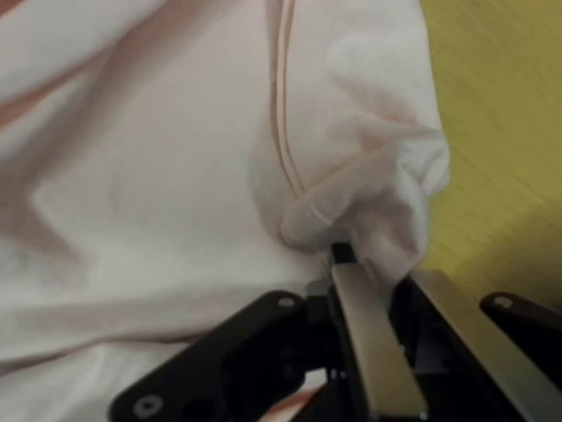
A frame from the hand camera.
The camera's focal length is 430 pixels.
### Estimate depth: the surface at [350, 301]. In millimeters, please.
108 mm.

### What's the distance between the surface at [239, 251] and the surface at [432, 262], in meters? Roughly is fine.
0.10 m.

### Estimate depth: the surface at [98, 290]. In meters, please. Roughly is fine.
0.16 m.

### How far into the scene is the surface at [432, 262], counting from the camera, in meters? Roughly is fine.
0.21 m.

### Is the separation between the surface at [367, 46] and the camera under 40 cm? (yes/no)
Yes.

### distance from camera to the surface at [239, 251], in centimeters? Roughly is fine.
17 cm.

